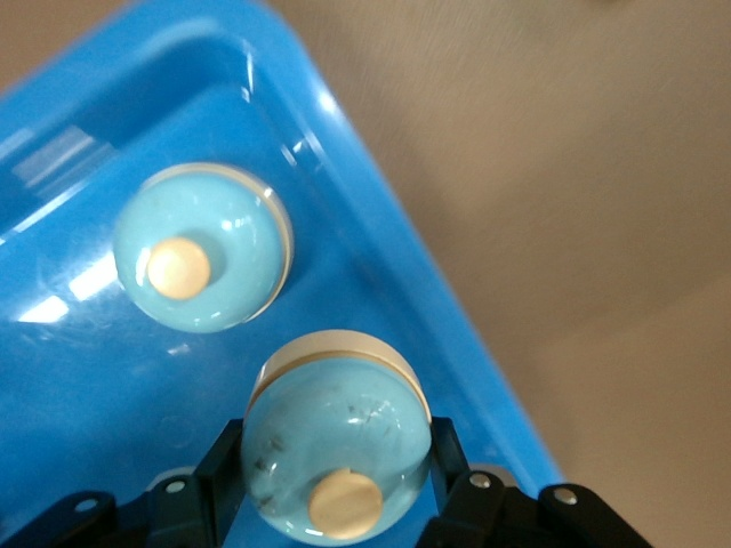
What is the Euclidean distance between the spot at pixel x=692, y=38 and the spot at pixel x=705, y=441? Use cm. -> 18.5
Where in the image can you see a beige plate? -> no beige plate in this image
Check: the spot at pixel x=455, y=24 nearer than 7 cm to camera? -> no
